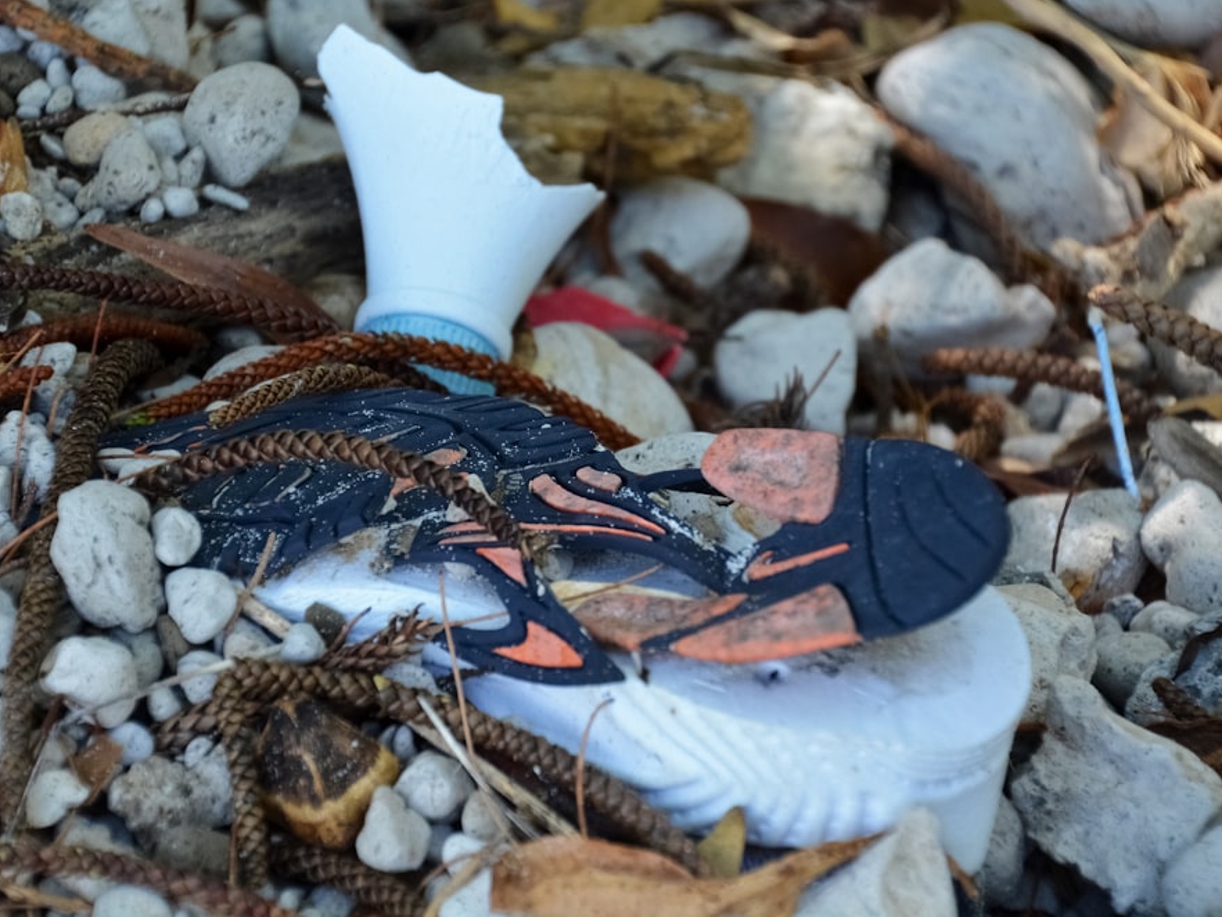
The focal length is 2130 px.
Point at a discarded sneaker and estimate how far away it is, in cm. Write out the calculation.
Pixel: (665, 599)
Edges: (119, 442), (1024, 696)
Span in pixels = √((1024 - 119)² + (696 - 442)²) = 940 px
True span ≈ 21.2 cm
Depth = focal length × true span / span in pixels = 2130 × 21.2 / 940 = 48.0 cm
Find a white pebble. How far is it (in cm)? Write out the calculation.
Pixel: (945, 304)
Edges: (852, 298), (1055, 313)
Span in pixels = √((1055 - 852)² + (313 - 298)²) = 204 px
True span ≈ 6.9 cm
Depth = focal length × true span / span in pixels = 2130 × 6.9 / 204 = 72.0 cm
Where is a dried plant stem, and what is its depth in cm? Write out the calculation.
Pixel: (408, 709)
Edges: (223, 673), (694, 844)
Span in pixels = √((694 - 223)² + (844 - 673)²) = 501 px
True span ≈ 11.4 cm
Depth = focal length × true span / span in pixels = 2130 × 11.4 / 501 = 48.5 cm
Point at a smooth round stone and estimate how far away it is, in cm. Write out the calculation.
Pixel: (1014, 128)
Edges: (916, 45), (1125, 226)
Span in pixels = √((1125 - 916)² + (226 - 45)²) = 276 px
True span ≈ 10.2 cm
Depth = focal length × true span / span in pixels = 2130 × 10.2 / 276 = 78.7 cm
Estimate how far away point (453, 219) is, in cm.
62.3
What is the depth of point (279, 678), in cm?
48.6
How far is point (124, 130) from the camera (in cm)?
61.8
